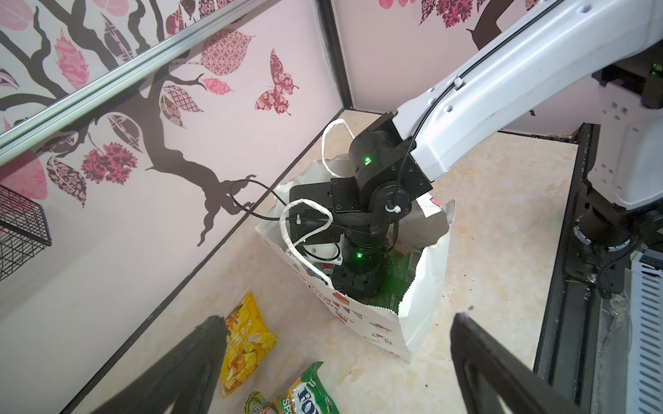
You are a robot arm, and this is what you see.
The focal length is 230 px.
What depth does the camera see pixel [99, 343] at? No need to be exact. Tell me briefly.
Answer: 0.54 m from the camera.
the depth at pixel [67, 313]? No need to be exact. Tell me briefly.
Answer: Estimated at 0.48 m.
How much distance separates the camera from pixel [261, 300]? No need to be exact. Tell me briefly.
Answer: It's roughly 0.54 m from the lens.
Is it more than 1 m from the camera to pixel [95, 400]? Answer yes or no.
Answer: no
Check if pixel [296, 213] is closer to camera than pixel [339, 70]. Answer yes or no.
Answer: yes
